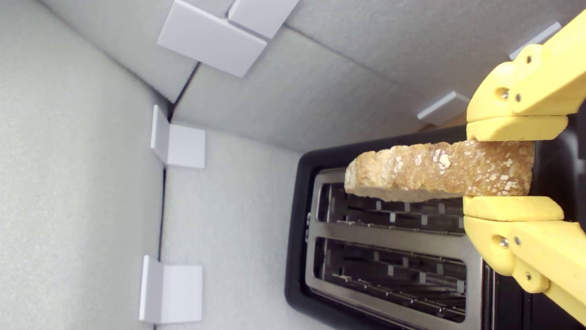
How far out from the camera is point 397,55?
19.50 inches

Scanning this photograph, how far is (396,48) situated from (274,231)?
0.36m

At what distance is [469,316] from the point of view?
29.5cm

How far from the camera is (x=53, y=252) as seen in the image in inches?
12.59

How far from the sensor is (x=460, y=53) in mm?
498

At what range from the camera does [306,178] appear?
529mm

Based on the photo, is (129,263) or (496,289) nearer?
(496,289)

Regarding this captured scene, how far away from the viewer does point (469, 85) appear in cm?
56.3

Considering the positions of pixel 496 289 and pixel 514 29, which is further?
pixel 514 29

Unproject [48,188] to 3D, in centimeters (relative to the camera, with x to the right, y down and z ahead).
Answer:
(-23.0, 1.6, 33.4)

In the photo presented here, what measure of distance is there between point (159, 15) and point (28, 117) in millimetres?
190

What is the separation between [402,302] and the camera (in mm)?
370

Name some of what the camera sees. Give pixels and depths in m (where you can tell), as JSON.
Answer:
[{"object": "bread", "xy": [434, 172]}, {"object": "toaster", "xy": [298, 256], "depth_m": 0.515}]

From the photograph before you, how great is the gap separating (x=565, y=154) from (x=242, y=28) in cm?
36.0

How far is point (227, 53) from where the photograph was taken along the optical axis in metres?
0.47

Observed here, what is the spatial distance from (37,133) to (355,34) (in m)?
0.39

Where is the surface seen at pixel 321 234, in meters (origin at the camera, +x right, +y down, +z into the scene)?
(0.054, 0.087, 0.475)
